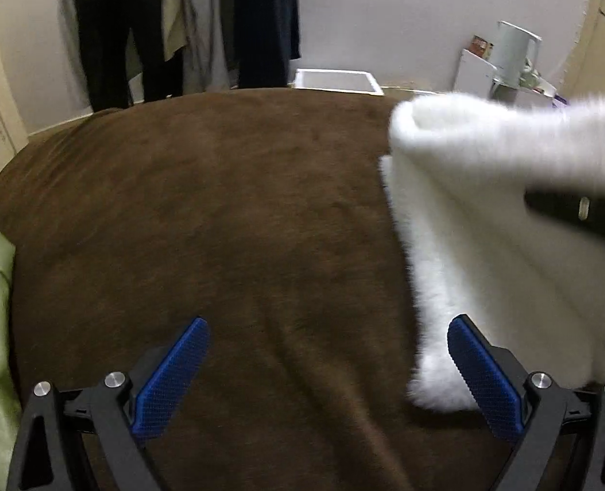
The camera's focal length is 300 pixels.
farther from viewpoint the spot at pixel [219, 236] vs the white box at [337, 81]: the white box at [337, 81]
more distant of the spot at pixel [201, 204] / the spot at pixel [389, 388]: the spot at pixel [201, 204]
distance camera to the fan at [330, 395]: not found
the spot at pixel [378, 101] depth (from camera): 36 centimetres
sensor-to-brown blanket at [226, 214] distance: 23 centimetres
